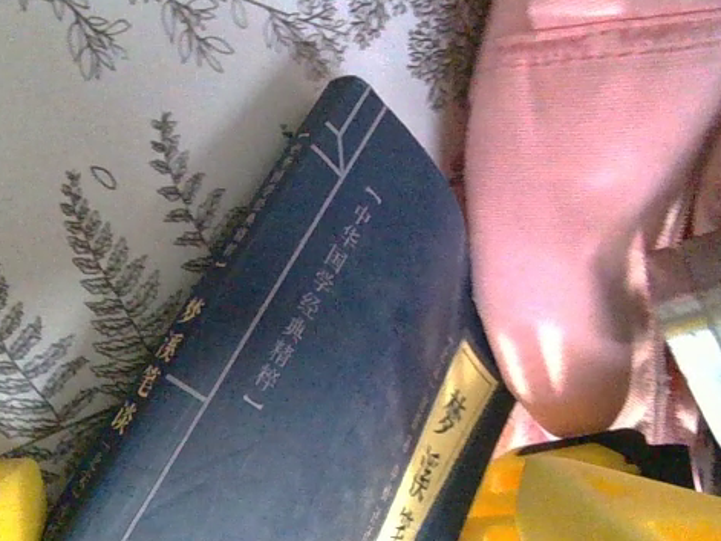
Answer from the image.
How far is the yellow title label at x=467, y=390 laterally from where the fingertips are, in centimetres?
5 cm right

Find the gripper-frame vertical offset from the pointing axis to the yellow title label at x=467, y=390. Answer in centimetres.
3 cm down

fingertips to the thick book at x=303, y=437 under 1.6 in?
yep

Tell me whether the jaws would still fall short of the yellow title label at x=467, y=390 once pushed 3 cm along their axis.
yep

